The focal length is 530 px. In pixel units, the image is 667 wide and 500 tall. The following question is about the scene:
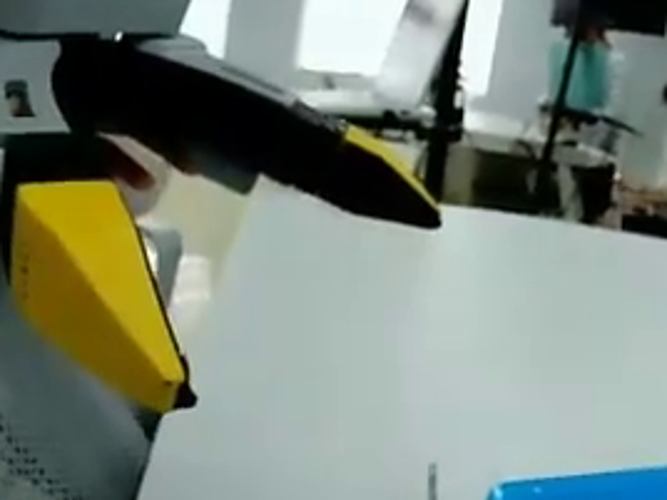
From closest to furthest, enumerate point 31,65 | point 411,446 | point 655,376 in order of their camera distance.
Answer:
point 31,65 < point 411,446 < point 655,376

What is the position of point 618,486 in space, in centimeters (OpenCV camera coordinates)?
(9.7, 8.0, 14.8)

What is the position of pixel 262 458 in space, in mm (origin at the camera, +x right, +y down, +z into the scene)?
(-35, 94, 226)

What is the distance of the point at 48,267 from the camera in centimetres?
8.6

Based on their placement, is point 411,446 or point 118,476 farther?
point 411,446

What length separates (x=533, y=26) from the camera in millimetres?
3788

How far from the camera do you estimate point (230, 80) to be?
0.18 m

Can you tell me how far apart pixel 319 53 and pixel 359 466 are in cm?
404.0

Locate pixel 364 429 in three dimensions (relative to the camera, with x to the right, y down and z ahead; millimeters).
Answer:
(14, 89, 252)

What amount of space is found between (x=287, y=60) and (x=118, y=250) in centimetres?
414.6

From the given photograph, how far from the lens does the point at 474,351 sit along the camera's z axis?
33.3 cm

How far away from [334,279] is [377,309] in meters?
0.06

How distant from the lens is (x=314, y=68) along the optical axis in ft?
12.97

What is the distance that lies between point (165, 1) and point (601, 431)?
297 millimetres

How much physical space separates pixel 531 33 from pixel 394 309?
4162mm

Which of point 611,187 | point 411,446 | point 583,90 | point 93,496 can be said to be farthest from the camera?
point 611,187

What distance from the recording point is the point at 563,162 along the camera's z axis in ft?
6.40

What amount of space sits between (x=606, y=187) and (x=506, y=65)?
1.96 meters

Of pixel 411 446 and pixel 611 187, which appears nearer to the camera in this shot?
pixel 411 446

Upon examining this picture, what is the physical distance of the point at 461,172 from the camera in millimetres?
2730

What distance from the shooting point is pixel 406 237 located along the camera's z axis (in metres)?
0.55

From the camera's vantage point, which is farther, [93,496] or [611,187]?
[611,187]

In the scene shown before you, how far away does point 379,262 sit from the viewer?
0.47 m
